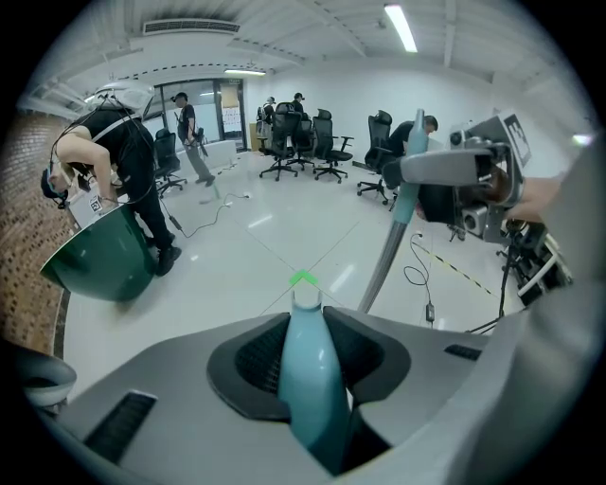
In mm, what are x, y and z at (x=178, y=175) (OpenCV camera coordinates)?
(-2847, -1435, 2438)

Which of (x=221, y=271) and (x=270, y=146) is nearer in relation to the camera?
(x=221, y=271)

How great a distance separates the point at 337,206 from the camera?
1635 millimetres

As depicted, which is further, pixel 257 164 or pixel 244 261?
pixel 257 164

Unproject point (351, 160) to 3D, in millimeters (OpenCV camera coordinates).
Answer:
(1180, -1965, 3205)

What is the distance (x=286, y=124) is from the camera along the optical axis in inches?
67.16

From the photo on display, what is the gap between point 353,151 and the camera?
3.04 metres

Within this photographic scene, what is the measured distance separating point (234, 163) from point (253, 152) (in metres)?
1.57

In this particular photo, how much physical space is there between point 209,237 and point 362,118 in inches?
144.01

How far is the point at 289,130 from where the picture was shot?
1791mm

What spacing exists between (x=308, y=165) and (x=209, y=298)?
306.5cm

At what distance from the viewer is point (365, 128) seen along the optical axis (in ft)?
8.43

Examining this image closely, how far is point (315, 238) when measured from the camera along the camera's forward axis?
3.935 feet

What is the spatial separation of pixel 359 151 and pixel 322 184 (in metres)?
1.82

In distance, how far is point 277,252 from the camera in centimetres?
106.3

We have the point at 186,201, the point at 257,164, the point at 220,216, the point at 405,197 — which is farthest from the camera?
the point at 257,164

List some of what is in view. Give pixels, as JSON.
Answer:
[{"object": "shaft", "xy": [388, 255]}]

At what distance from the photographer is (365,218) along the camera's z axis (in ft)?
4.84
